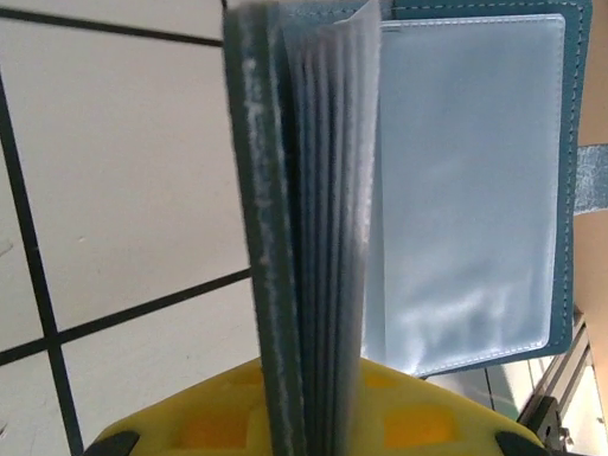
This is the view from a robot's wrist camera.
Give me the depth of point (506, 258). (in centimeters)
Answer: 13.0 centimetres
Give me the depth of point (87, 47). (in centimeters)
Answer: 15.6 centimetres
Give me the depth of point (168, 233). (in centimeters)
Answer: 17.3 centimetres
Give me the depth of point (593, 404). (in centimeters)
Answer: 62.0 centimetres
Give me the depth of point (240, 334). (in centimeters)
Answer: 19.2 centimetres
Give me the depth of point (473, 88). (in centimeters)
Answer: 11.4 centimetres
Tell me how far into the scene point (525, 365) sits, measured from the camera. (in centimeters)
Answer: 44.3 centimetres
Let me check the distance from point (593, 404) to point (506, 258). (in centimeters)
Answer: 62.7 centimetres
